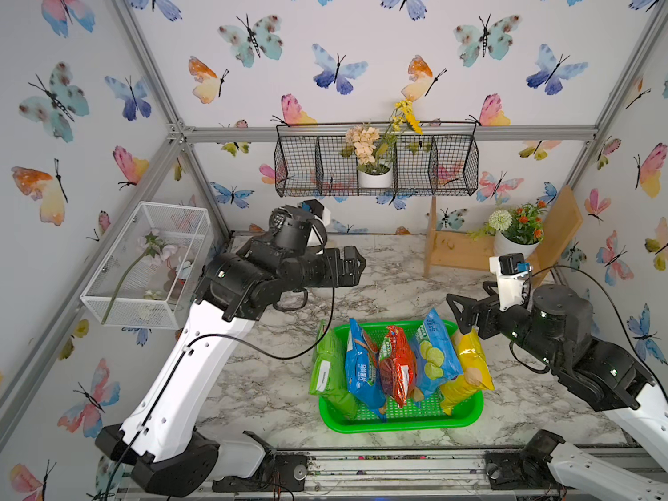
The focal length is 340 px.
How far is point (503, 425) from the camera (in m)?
0.823
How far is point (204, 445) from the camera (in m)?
0.446
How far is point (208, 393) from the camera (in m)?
0.374
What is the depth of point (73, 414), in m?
0.640
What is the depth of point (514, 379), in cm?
89.4
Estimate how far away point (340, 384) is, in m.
0.726
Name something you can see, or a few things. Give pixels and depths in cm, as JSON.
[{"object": "white pot beige flowers", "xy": [375, 166], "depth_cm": 91.4}, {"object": "white wire mesh box", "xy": [151, 278], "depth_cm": 72.7}, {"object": "pink artificial flower stem", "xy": [150, 247], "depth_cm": 75.6}]
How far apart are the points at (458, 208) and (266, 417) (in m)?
0.877
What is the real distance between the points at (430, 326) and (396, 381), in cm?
16.3
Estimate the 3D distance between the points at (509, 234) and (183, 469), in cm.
93.2
